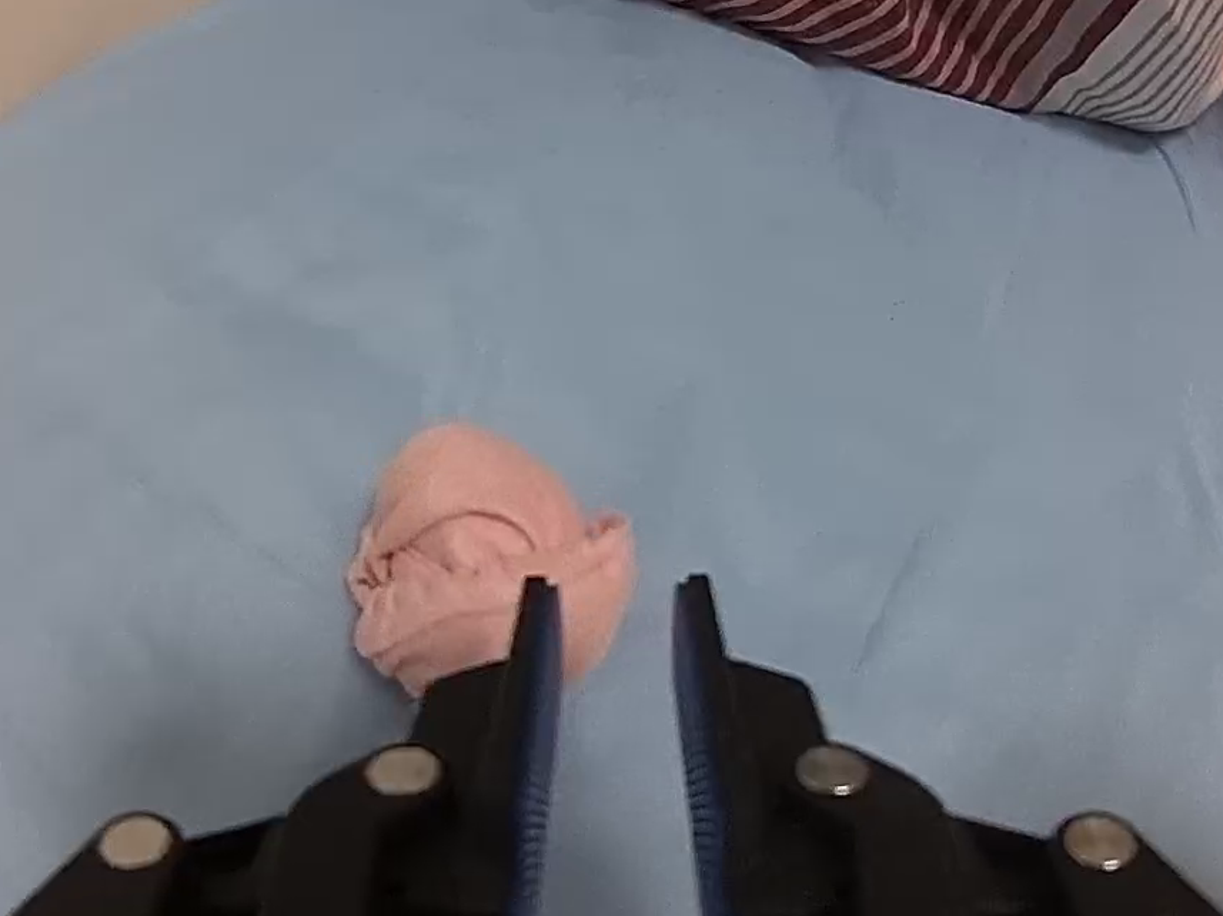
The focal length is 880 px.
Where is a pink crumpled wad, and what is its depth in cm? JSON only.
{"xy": [474, 561], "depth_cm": 17.4}
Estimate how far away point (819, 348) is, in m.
0.282
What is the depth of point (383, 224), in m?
0.306
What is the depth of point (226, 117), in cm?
34.9
